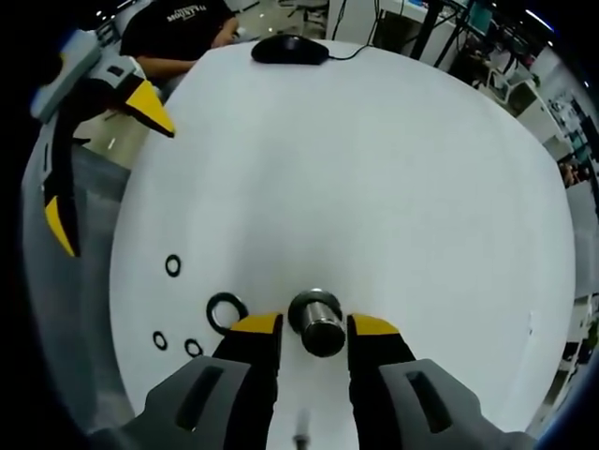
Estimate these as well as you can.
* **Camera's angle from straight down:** 14°
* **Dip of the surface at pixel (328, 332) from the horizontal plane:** 2°
